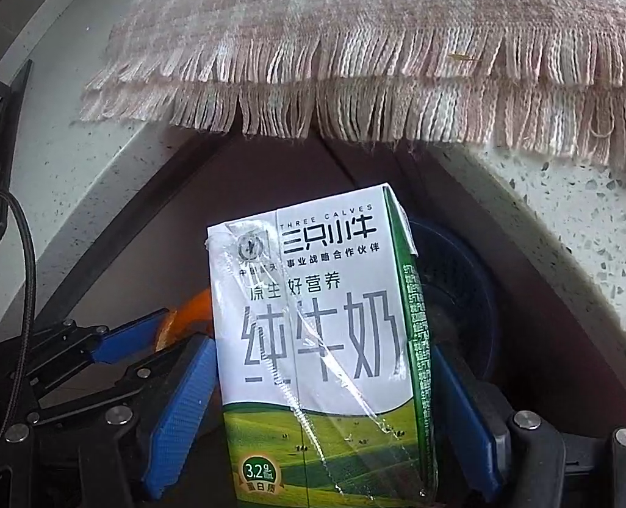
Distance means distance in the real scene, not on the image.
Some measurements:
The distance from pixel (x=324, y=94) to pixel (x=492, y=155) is 7.5 cm.
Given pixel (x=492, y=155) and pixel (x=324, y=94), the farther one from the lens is pixel (x=324, y=94).
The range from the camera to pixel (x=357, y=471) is 9.2 cm.
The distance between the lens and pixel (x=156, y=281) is 32.8 cm.
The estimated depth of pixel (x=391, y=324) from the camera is 10.2 cm.
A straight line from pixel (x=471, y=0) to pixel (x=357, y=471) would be 16.4 cm long.
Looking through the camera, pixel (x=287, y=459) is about 10.0 cm away.
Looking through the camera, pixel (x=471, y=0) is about 10.9 cm away.
